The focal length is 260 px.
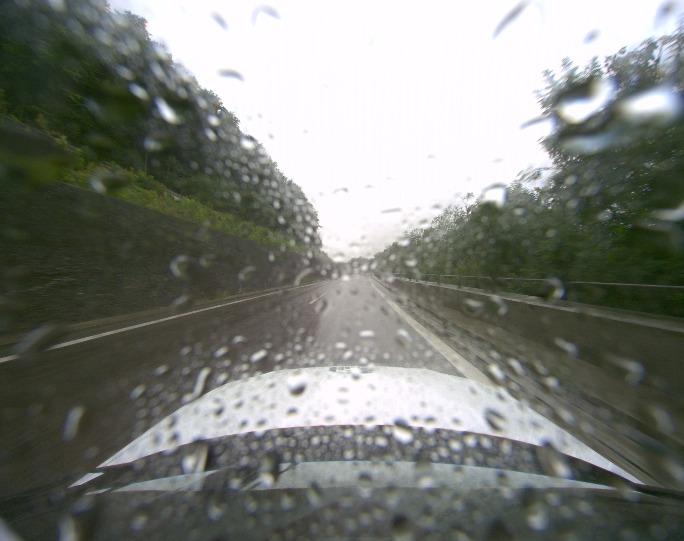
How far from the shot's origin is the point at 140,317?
8.41 metres

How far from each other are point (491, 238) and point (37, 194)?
1877 cm

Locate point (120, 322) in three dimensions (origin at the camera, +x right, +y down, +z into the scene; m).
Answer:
(-6.77, 1.59, 7.67)

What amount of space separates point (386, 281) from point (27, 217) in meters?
26.6

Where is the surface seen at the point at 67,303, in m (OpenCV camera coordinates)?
(-7.67, 0.94, 7.04)

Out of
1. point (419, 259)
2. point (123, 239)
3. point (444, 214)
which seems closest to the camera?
point (123, 239)

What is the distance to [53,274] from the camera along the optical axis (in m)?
7.00

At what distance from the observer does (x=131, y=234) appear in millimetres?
10129

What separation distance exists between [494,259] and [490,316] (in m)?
13.1

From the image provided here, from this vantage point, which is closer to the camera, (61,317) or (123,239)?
(61,317)

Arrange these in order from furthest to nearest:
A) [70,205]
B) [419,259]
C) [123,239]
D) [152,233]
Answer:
[419,259]
[152,233]
[123,239]
[70,205]

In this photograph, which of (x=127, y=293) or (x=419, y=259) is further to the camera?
(x=419, y=259)

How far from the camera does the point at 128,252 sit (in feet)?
31.9

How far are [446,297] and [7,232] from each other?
12506mm

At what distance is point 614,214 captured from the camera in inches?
318

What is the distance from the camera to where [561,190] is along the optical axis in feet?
26.6

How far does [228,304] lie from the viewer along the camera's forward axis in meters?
12.6

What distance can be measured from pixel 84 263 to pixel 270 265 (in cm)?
1738

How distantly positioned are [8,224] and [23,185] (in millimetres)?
1639

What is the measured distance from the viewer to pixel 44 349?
5.26m

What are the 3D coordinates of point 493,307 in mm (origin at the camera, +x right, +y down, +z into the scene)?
(3486, 910, 6066)

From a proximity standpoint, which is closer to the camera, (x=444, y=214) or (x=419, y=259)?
(x=419, y=259)

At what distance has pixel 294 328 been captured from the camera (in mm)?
7086
